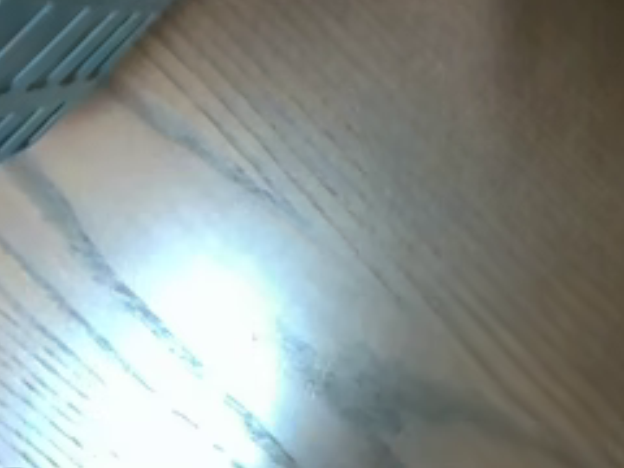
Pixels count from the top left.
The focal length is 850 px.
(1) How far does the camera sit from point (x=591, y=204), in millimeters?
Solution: around 299 mm
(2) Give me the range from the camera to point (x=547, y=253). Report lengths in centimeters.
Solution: around 30.4 cm
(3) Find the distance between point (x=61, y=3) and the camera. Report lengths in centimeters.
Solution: around 19.6 cm
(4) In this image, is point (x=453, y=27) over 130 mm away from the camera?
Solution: yes
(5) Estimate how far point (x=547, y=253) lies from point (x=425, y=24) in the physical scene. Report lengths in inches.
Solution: around 3.7 in
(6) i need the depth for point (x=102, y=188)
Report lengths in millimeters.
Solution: around 319 mm
